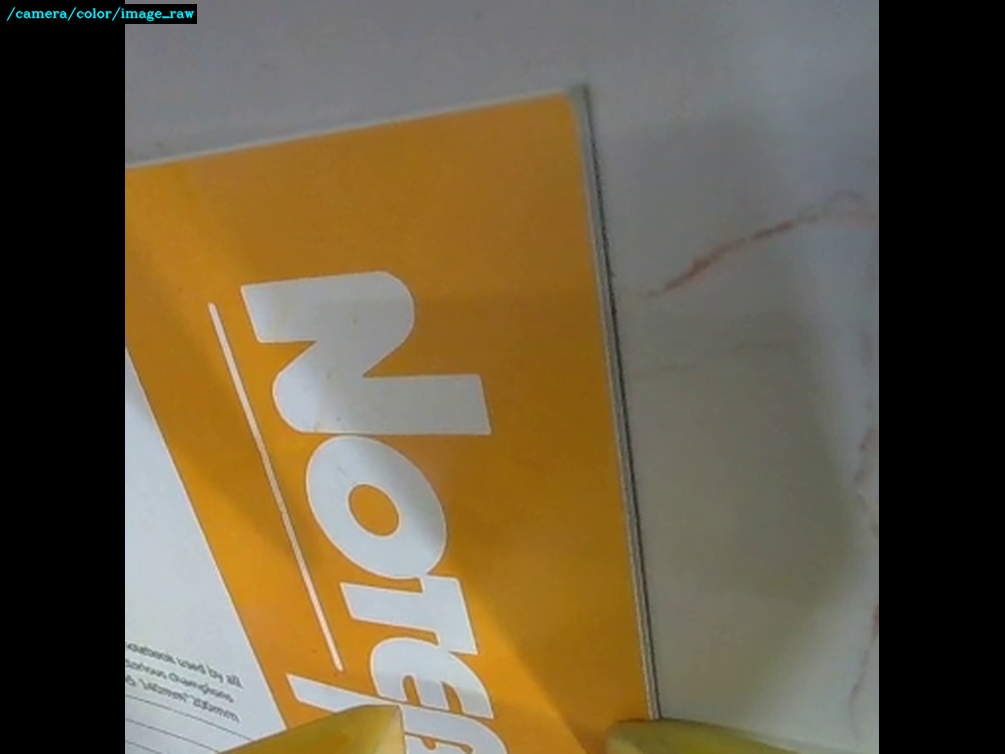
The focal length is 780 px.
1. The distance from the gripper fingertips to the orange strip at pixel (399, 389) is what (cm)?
4.6 cm.
